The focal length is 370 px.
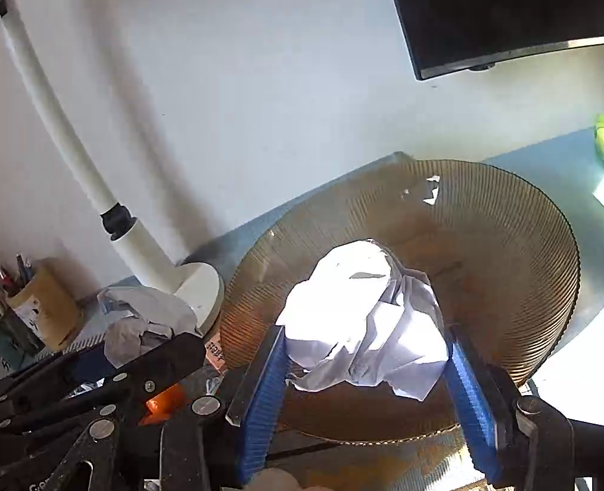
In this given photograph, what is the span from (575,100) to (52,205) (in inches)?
29.69

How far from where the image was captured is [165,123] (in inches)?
15.61

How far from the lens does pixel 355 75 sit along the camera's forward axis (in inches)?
14.55

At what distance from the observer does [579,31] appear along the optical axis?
22.7cm

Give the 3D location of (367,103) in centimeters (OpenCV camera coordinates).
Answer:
(7.0, -16.1, 38.9)

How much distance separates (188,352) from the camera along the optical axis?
0.171 m

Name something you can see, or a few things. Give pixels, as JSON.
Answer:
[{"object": "pen holder", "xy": [45, 305]}]

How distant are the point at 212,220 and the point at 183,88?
178 millimetres

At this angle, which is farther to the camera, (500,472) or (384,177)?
(384,177)

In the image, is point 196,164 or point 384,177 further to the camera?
point 196,164

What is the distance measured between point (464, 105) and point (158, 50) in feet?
1.185

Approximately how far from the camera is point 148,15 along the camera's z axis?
319mm

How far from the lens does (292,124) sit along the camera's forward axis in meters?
0.404

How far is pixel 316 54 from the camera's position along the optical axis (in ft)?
1.165

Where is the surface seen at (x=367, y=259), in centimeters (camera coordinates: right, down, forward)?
(2.2, 0.5, 11.9)

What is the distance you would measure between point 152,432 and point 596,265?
13.39 inches

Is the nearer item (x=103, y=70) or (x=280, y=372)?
(x=280, y=372)

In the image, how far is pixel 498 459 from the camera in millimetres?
62
